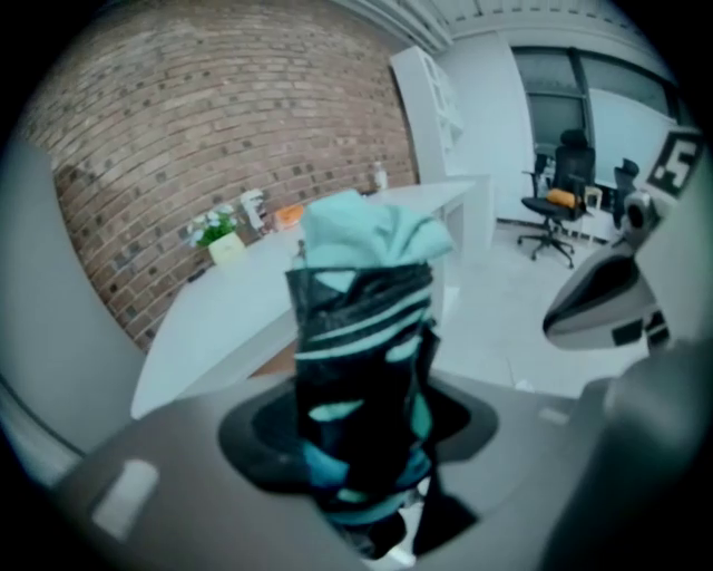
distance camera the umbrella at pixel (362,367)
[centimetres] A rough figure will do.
7 cm
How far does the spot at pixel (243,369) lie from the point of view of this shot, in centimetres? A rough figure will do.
20 cm
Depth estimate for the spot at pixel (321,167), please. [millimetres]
739 mm
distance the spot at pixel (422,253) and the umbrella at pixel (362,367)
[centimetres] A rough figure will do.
6 cm
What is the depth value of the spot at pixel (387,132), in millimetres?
965 mm
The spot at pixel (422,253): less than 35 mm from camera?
No
